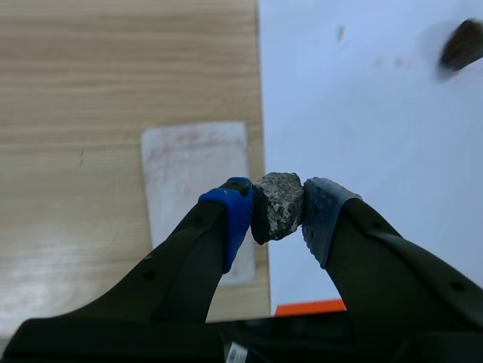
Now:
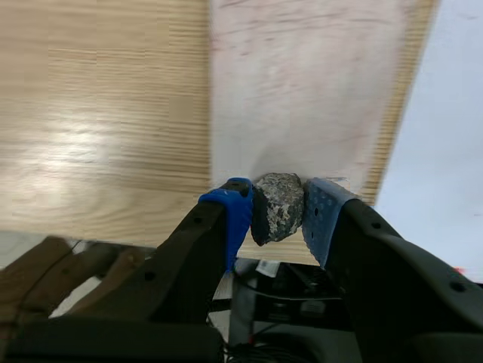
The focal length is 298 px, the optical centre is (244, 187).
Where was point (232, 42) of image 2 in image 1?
[155, 178]
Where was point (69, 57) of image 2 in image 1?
[58, 199]
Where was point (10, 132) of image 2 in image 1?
[11, 254]
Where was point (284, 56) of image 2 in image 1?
[185, 180]
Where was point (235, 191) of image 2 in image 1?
on the gripper
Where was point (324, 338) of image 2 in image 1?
out of view
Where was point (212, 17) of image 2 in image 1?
[142, 167]
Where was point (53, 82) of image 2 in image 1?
[46, 216]
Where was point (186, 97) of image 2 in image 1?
[131, 212]
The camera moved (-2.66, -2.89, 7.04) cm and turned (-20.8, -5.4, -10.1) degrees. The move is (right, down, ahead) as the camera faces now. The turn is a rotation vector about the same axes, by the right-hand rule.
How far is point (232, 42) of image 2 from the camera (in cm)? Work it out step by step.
In image 1: (155, 178)
Lens distortion: small
Without the rotation = (155, 178) rotated by (20.8, 5.4, 10.1) degrees = (192, 51)
Parallax in x = 192 - 232 = -40 px
Pixels from centre = 192 - 244 = -52 px
Depth = (focal length * move right - pixels from centre * move ahead) / parallax = (298 * (-2.66) - (-52) * 7.04) / (-40) = (-792.68 - (-366.08)) / (-40) = -426.6 / (-40) = 10.7 cm
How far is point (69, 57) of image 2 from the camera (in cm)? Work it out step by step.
In image 1: (58, 199)
Lens distortion: small
Without the rotation = (58, 199) rotated by (20.8, 5.4, 10.1) degrees = (94, 58)
Parallax in x = 94 - 69 = 25 px
Pixels from centre = 94 - 244 = -150 px
Depth = (focal length * move right - pixels from centre * move ahead) / parallax = (298 * (-2.66) - (-150) * 7.04) / 25 = (-792.68 - (-1056)) / 25 = 263.32 / 25 = 10.5 cm
